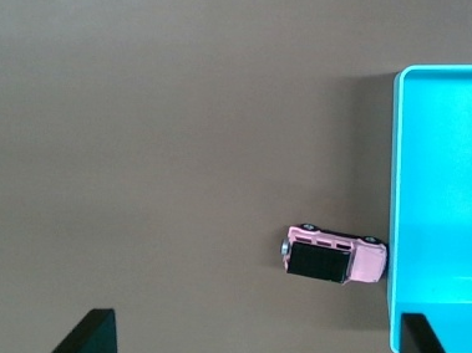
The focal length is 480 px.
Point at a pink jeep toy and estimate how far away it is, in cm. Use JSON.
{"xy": [314, 252], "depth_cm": 53.5}
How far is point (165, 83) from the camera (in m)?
0.552
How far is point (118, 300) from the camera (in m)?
0.607
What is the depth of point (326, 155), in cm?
55.7
